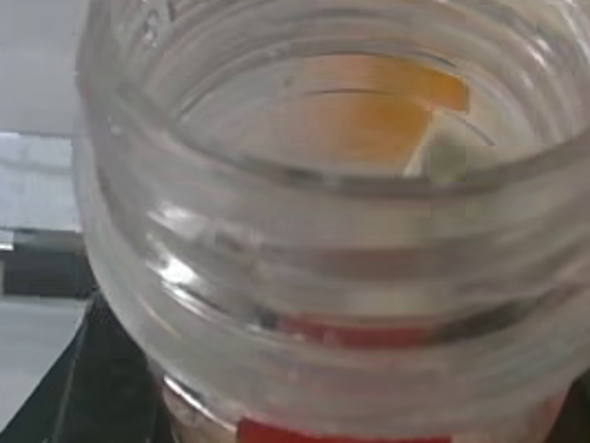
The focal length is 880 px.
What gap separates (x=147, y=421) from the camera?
0.06 metres

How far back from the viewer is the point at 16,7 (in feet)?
1.06

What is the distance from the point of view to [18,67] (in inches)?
13.18

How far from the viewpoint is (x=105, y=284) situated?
62 millimetres

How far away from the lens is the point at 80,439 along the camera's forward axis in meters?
0.06

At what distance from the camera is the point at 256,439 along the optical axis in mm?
60

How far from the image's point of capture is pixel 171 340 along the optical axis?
0.195 feet

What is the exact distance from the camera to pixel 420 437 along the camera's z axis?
0.06 m

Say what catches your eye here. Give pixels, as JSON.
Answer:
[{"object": "juice bottle", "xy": [375, 160]}]
